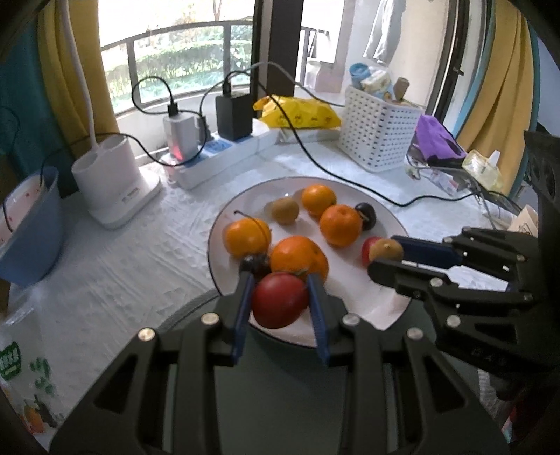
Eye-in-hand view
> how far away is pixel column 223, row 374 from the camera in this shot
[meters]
0.120
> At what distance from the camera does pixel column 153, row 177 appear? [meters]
0.249
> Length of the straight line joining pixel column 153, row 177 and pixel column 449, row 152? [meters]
0.551
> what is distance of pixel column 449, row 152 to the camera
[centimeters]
33.2
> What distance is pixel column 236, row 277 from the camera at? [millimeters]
156
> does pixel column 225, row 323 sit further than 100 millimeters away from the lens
No
